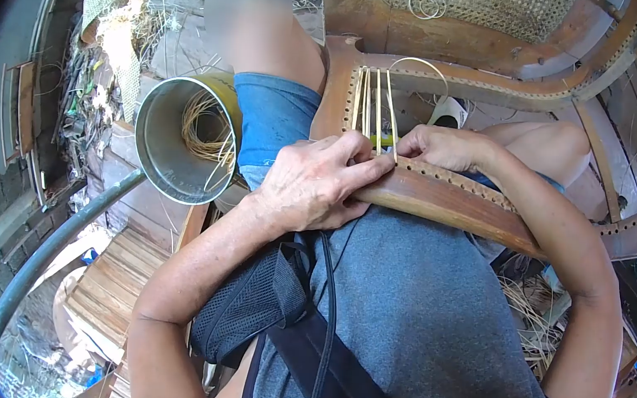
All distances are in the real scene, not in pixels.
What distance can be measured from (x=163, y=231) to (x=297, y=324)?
3.748ft

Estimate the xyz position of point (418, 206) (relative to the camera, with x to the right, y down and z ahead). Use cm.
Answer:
(10.4, 0.7, 25.3)

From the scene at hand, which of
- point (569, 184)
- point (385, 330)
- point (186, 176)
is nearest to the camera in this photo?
point (385, 330)

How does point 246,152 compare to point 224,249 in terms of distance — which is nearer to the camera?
point 224,249

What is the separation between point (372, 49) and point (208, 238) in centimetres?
40.2

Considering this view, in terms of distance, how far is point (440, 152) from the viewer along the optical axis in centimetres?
26.2

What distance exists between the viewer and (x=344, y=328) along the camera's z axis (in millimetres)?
204

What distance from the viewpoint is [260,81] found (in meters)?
0.289

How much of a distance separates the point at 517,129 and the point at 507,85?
0.099m

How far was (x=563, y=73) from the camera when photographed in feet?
0.919

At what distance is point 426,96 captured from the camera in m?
0.689

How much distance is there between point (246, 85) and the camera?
0.989 ft

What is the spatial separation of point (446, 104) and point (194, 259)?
72.2cm

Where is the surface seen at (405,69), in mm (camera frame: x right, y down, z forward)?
(128, -201, 341)

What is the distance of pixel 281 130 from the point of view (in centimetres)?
32.4

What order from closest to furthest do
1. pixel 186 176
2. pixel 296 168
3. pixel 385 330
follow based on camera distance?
pixel 385 330
pixel 296 168
pixel 186 176

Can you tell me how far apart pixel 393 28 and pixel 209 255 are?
0.433 meters

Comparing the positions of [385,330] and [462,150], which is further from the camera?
[462,150]

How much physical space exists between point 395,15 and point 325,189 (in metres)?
0.326

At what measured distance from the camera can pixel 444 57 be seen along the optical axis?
0.379m

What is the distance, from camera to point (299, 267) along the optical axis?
0.900 feet

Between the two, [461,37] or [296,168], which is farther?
[461,37]

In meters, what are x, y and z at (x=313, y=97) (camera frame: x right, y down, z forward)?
(-0.009, -0.134, 0.321)
